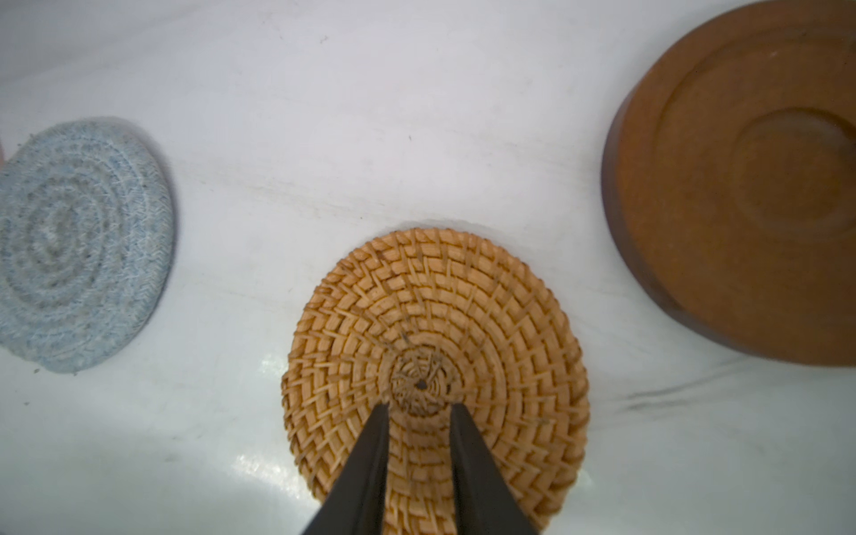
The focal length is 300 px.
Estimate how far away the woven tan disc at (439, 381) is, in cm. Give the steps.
Actual size: about 10.4 cm
Edges: (282, 381), (586, 381)
Size in the image = 586 - 282 = 304 px
Depth = focal length * actual size / size in the image = 300 * 10.4 / 304 = 10.3 cm
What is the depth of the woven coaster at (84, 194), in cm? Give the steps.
Actual size: about 10.5 cm
Edges: (86, 121), (86, 368)
Size in the image = 368 - 121 = 247 px
Depth = focal length * actual size / size in the image = 300 * 10.5 / 247 = 12.8 cm
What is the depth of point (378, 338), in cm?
10.5
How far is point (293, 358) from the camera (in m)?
0.109
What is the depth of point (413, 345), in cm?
10.3
